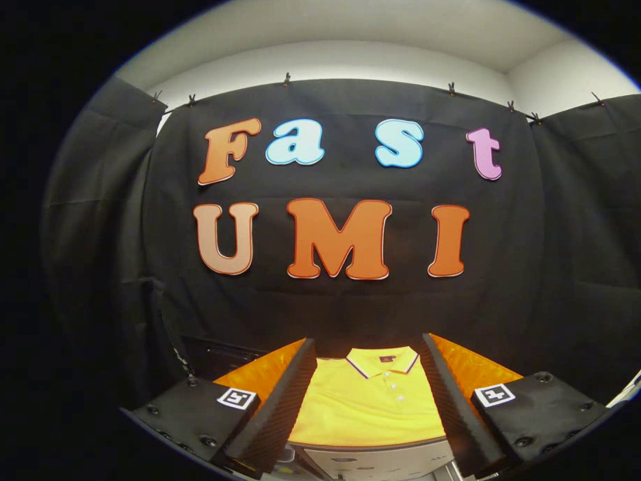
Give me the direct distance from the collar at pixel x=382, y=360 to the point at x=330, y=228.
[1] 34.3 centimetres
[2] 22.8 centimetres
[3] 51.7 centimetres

3

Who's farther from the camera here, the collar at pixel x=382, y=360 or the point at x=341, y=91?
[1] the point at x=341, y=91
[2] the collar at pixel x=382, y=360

1

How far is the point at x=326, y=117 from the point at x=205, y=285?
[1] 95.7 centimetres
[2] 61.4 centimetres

1

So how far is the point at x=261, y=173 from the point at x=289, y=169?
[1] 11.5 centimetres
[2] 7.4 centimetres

1

